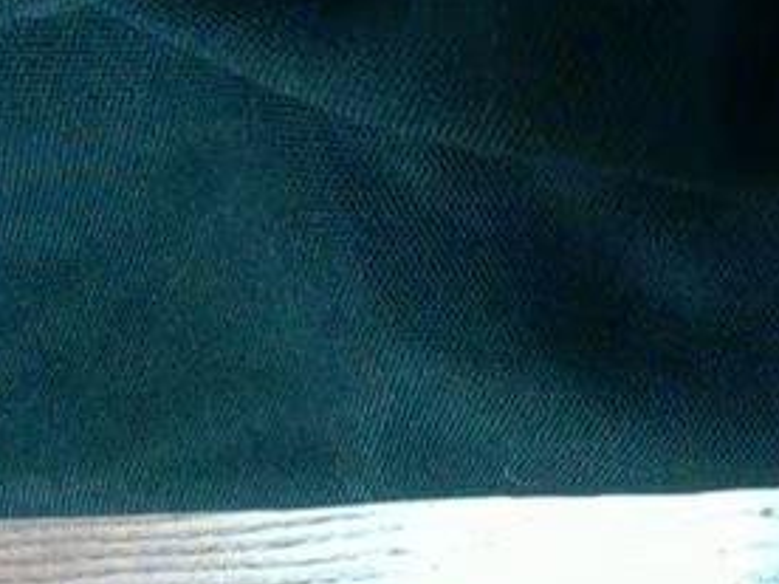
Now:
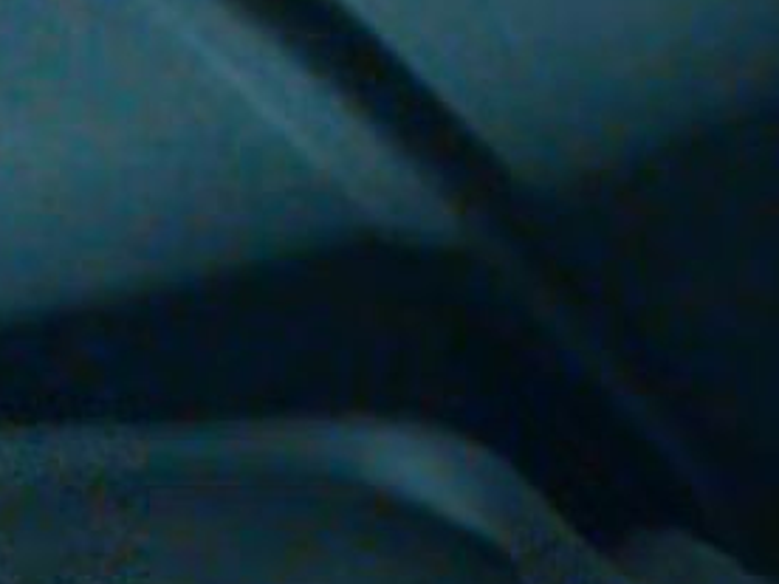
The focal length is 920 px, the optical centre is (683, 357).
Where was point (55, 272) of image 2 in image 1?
out of view
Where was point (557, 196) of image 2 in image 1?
out of view
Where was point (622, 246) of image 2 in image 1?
out of view
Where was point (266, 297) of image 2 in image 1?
out of view
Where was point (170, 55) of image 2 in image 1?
out of view
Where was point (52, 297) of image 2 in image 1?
out of view
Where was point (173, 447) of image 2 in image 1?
out of view
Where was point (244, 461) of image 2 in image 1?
out of view
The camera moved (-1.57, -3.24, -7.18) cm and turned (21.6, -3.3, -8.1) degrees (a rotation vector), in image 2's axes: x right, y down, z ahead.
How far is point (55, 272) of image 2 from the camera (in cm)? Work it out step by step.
Same point in image 1: out of view, so can't triangulate
Depth ≈ 20.1 cm
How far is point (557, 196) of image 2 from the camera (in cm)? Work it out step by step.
Same point in image 1: out of view, so can't triangulate
Depth ≈ 18.4 cm
